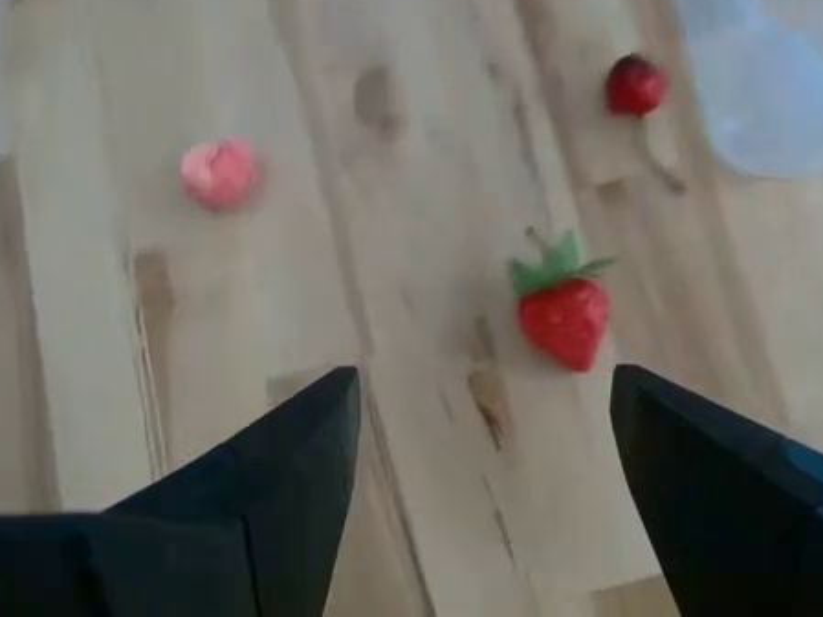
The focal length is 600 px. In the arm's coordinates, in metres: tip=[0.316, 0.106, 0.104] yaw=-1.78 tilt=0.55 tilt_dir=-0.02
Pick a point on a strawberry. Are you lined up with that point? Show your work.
Strawberry: at (561, 297)
Going straight down, the gripper lands at: (498, 395)
Offset right in the image ≈ 0.023 m
Offset up in the image ≈ 0.033 m
Image right, in the arm's axes = (cos(yaw), sin(yaw)) = (cos(-1.78), sin(-1.78)) = (-0.208, -0.978)
Image up, in the arm's axes = (-sin(yaw), cos(yaw)) = (0.978, -0.208)
Move = offset right × image right + offset up × image up = 0.023 × (-0.208, -0.978) + 0.033 × (0.978, -0.208) = (0.027, -0.029) m
Goal = tip + move = (0.316, 0.106) + (0.027, -0.029) = (0.343, 0.077) m
Distance to move = √(0.027² + (-0.029)²) = 0.040 m
Lined up (within 0.02 m)? 0.040 ≥ 0.02, so no
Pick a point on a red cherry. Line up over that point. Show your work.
Red cherry: at (638, 83)
Going straight down, the gripper lands at: (498, 395)
Offset right in the image ≈ 0.054 m
Offset up in the image ≈ 0.115 m
Image right, in the arm's axes = (cos(yaw), sin(yaw)) = (cos(-1.78), sin(-1.78)) = (-0.208, -0.978)
Image up, in the arm's axes = (-sin(yaw), cos(yaw)) = (0.978, -0.208)
Move = offset right × image right + offset up × image up = 0.054 × (-0.208, -0.978) + 0.115 × (0.978, -0.208) = (0.101, -0.077) m
Goal = tip + move = (0.316, 0.106) + (0.101, -0.077) = (0.417, 0.029) m
Distance to move = √(0.101² + (-0.077)²) = 0.127 m
Lined up already (within 0.02 m)? 0.127 ≥ 0.02, so no
